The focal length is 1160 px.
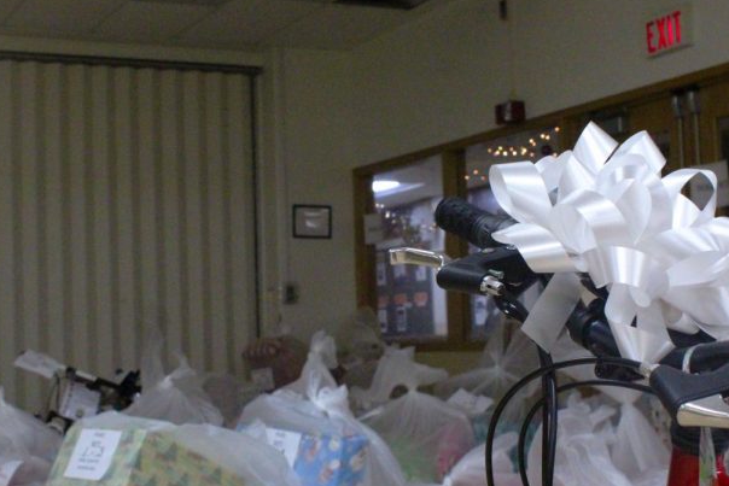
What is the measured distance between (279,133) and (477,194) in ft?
4.90

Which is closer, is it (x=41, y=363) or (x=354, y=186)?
(x=41, y=363)

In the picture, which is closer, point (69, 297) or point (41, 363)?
point (41, 363)

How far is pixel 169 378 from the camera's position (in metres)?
4.11

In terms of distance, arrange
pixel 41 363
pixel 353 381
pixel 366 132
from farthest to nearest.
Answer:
pixel 366 132 → pixel 353 381 → pixel 41 363

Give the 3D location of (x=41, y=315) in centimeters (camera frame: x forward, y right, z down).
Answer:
(636, -179, 40)

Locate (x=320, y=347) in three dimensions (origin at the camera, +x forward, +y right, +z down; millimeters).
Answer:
(3292, -125, 297)

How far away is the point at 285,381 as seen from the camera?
597 centimetres

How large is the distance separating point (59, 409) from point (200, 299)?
2.02 m

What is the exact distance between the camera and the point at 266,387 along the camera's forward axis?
228 inches

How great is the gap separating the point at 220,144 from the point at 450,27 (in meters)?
1.67

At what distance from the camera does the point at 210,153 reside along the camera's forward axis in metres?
6.85

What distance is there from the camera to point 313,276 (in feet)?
22.2

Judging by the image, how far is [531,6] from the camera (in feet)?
17.6

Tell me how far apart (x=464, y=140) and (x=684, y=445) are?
504 cm

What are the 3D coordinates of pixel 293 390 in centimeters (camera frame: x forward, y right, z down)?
(331, -20, 42)

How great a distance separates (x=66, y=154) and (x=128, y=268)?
730 mm

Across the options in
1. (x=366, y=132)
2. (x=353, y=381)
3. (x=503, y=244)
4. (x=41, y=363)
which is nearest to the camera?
(x=503, y=244)

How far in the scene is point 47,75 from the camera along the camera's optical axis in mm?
6458

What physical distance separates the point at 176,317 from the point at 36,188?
1.08 metres

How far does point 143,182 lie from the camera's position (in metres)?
6.66

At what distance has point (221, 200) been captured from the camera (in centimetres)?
686

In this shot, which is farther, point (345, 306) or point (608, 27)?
point (345, 306)
